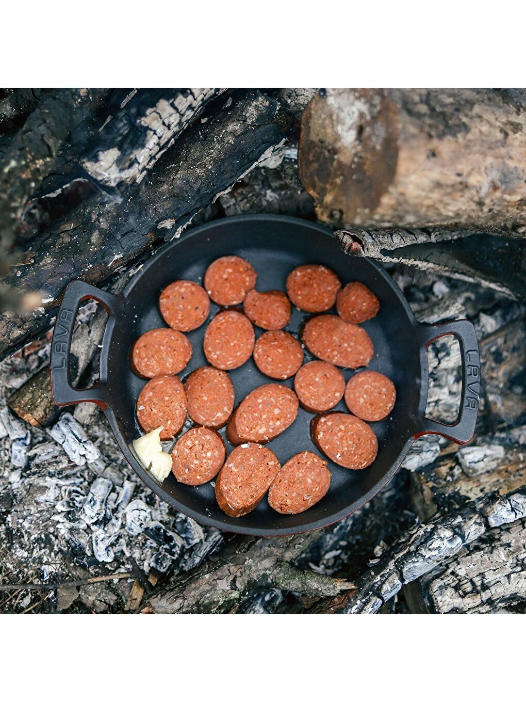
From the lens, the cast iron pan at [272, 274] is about 58.5 centimeters away.
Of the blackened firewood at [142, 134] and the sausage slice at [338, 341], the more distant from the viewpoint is the sausage slice.
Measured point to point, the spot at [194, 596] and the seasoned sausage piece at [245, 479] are 9.6 centimeters apart.
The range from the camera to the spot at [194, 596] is 52.0 centimeters.
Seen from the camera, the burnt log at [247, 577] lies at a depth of 53.4 centimeters.
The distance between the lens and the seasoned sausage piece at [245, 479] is 52.6 centimeters.
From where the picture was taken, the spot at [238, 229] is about 56.6 centimeters away.
